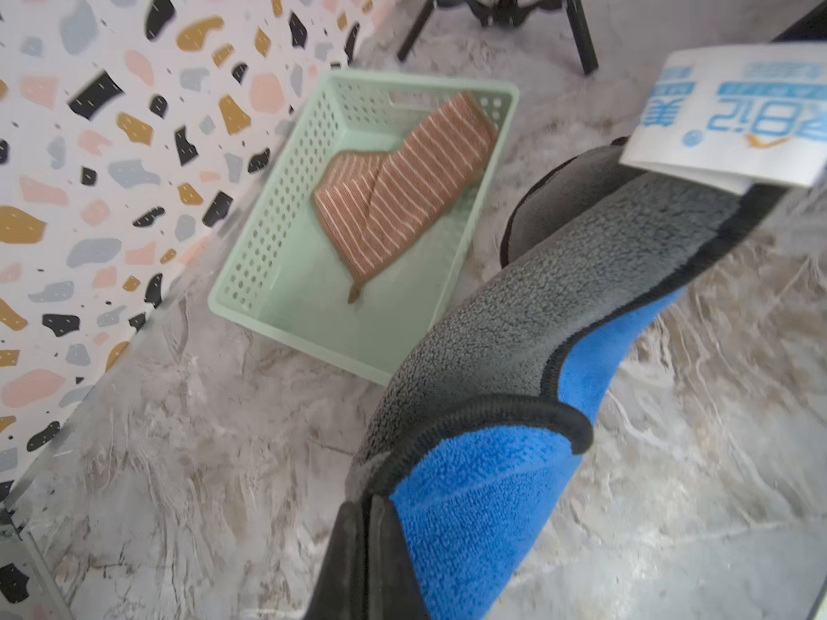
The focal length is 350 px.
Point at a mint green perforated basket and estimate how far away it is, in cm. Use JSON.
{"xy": [283, 285], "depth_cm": 45.9}
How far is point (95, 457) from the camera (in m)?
0.45
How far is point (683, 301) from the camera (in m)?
0.35
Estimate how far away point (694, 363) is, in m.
0.33
